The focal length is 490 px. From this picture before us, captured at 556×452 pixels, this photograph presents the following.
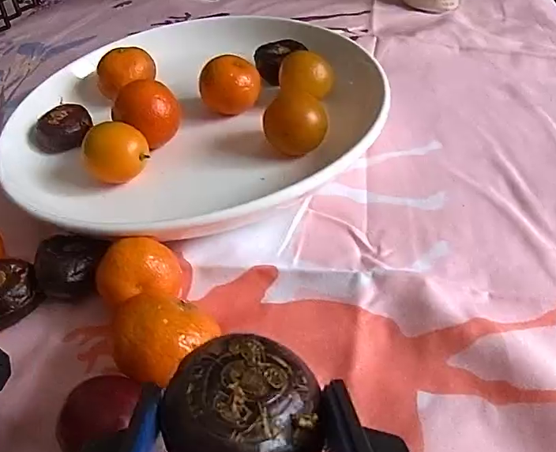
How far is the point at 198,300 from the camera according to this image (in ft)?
0.734

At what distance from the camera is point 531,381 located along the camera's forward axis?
0.557 feet

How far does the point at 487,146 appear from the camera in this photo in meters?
0.285

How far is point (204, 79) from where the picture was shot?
306 mm

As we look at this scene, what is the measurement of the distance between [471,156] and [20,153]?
28.9cm

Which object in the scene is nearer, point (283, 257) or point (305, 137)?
point (283, 257)

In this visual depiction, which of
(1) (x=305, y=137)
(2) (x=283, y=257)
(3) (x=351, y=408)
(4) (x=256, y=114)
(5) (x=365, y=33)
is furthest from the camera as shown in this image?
(5) (x=365, y=33)

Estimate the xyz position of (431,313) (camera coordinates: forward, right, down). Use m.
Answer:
(0.201, 0.067, 0.037)

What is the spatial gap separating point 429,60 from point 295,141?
17.5 centimetres

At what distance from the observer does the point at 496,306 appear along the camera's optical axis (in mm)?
204

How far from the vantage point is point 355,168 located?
279 millimetres

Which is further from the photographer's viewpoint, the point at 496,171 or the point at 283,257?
the point at 496,171

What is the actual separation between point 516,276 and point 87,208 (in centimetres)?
23.5

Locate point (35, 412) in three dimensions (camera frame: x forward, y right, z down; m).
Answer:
(0.185, -0.107, 0.081)

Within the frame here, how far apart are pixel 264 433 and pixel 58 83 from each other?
1.113 feet

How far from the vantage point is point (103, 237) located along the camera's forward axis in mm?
233

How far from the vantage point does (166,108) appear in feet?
0.922

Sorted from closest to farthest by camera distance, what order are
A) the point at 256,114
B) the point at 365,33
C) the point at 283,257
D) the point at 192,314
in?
the point at 192,314 → the point at 283,257 → the point at 256,114 → the point at 365,33

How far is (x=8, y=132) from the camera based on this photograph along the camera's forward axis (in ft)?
0.961

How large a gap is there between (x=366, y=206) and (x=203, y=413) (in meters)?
0.176

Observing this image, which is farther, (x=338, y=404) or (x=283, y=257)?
(x=283, y=257)

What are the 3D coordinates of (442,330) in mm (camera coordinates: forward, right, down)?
(194, 70, 43)

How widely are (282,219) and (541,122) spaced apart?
7.87 inches
